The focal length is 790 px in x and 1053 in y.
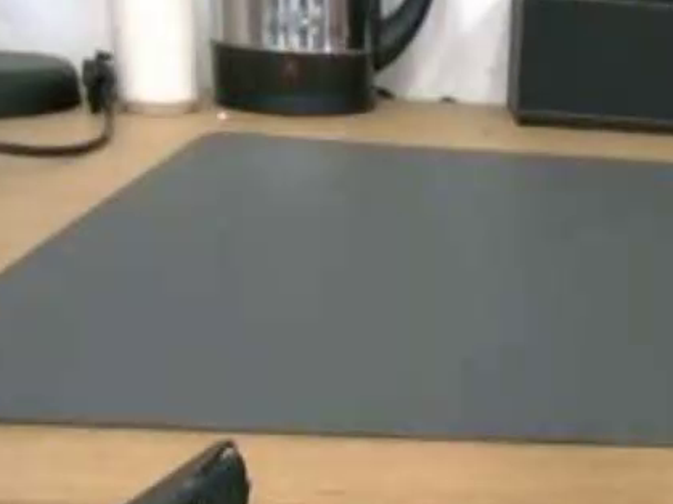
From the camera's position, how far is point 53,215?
0.40 meters

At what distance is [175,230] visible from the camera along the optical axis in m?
0.38

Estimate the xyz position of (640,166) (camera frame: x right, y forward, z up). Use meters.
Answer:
(0.220, 0.541, 0.049)

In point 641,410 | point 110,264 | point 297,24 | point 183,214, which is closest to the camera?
point 641,410

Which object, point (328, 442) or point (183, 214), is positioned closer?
point (328, 442)

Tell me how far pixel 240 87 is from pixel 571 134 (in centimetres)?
28.1

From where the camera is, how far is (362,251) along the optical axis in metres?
0.35

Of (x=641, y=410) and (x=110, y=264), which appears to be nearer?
(x=641, y=410)

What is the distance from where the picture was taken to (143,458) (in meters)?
0.20

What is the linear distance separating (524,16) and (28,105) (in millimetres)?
395

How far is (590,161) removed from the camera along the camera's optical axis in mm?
556

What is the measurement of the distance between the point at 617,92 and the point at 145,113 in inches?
15.71

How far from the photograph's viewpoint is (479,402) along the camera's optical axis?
229 mm

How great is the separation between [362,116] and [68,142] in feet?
0.79

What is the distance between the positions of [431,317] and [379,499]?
114 millimetres

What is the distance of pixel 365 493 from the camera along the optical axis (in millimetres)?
185

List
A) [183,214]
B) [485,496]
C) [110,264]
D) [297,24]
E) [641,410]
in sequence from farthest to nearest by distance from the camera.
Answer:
[297,24], [183,214], [110,264], [641,410], [485,496]

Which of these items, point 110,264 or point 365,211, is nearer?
point 110,264

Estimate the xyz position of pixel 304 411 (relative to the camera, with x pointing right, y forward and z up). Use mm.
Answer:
(-8, 223, -34)

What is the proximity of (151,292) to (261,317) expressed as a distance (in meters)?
0.04

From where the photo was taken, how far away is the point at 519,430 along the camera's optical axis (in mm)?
212

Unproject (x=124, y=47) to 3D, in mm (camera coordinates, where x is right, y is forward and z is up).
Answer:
(-159, 661, 117)

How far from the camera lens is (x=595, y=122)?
0.69 metres
